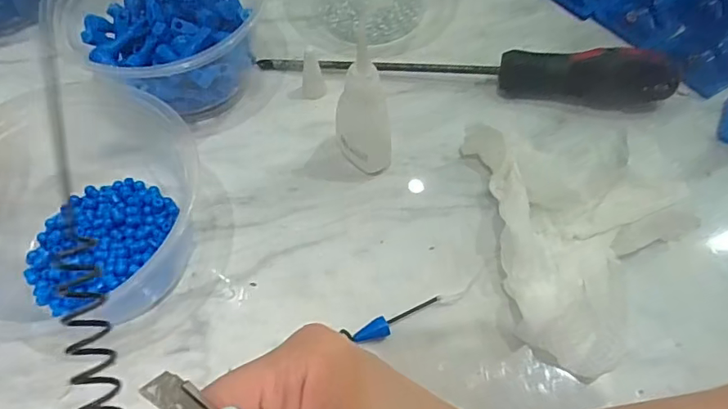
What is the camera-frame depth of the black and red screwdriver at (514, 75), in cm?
29.8
